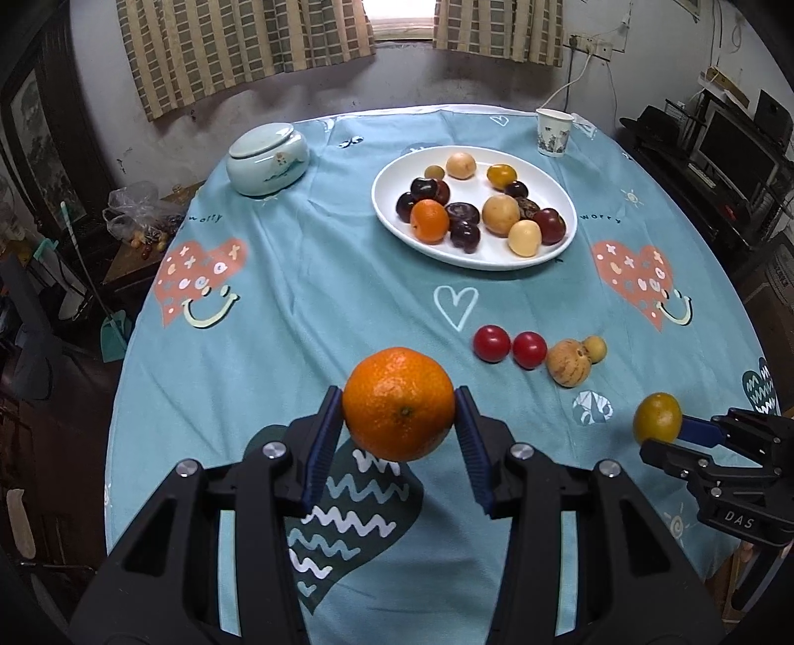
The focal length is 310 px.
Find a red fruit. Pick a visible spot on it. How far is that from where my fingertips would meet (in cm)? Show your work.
Where the fingertips would meet: at (396, 394), depth ≈ 13.1 cm
Red fruit: at (492, 341), depth ≈ 24.1 cm
Ahead = object depth − fingertip depth = 24.1 − 13.1 = 11.0 cm
Right of the fingertips ≈ 7.8 cm
Down from the fingertips ≈ -1.3 cm
Straight-line distance = √(ahead² + right² + down²) = √(11.0² + 7.8² + (-1.3)²) = 13.5 cm
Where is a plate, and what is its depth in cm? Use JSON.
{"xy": [403, 166], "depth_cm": 39.0}
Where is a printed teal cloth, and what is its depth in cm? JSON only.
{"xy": [398, 558], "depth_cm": 16.6}
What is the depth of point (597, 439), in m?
0.206
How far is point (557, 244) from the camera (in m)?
0.306
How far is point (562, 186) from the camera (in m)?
0.397
